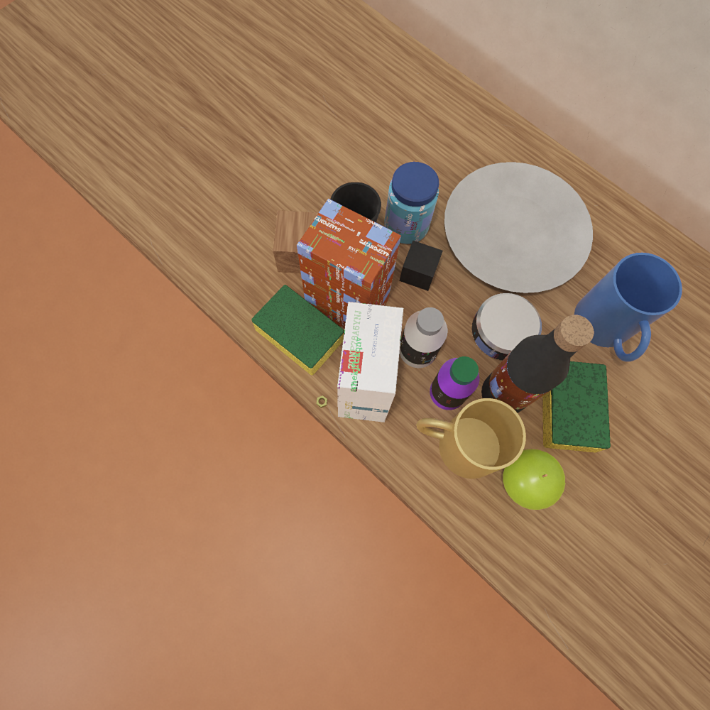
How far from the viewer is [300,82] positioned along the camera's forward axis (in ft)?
2.83

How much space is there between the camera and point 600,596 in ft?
2.10

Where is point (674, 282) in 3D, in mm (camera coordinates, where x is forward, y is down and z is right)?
(651, -85, 379)

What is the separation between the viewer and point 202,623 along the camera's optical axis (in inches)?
55.36

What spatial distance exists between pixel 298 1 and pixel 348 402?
0.71 metres

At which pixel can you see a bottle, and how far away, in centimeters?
[454, 383], 62.5 centimeters

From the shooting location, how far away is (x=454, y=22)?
3.158ft

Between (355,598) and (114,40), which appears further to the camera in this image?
(355,598)

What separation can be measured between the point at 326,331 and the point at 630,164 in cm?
61.1

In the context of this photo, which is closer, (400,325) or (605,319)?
(400,325)

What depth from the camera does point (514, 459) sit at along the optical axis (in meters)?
0.59

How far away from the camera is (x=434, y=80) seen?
87.2 cm

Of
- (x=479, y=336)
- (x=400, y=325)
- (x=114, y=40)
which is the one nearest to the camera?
(x=400, y=325)

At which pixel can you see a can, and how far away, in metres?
(504, 324), 0.707 metres

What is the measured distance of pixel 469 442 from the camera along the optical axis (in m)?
0.69

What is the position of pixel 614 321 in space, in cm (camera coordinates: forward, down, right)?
(67.1, -4.1, 31.6)

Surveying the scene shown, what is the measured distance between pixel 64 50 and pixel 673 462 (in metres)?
1.08

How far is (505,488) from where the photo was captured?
64.7cm

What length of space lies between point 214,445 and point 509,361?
3.718ft
